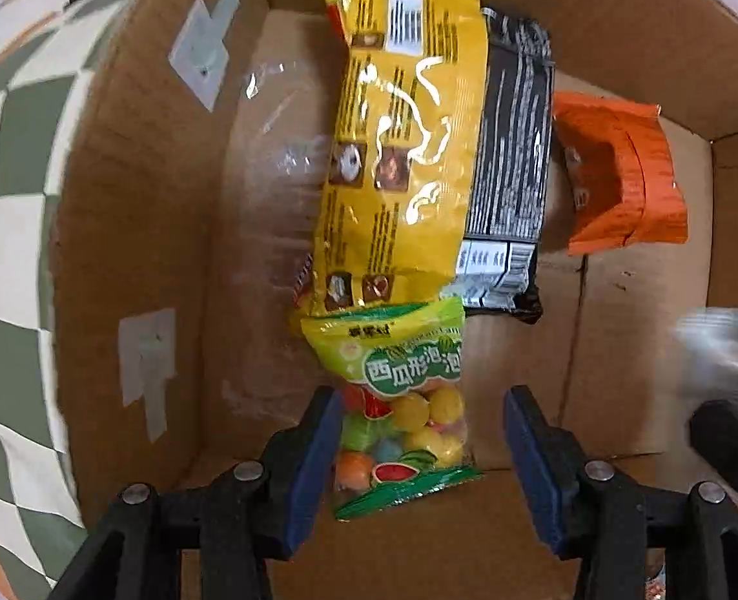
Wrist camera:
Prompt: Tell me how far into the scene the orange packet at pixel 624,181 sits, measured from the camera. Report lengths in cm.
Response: approx. 15.2 cm

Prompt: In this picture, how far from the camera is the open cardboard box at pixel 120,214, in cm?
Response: approx. 10.2 cm

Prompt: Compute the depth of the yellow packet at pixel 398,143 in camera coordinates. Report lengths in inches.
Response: approx. 5.6 in

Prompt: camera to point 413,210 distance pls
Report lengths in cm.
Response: approx. 14.9 cm

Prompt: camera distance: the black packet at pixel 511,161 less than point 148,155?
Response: no

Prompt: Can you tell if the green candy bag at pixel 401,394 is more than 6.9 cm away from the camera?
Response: yes

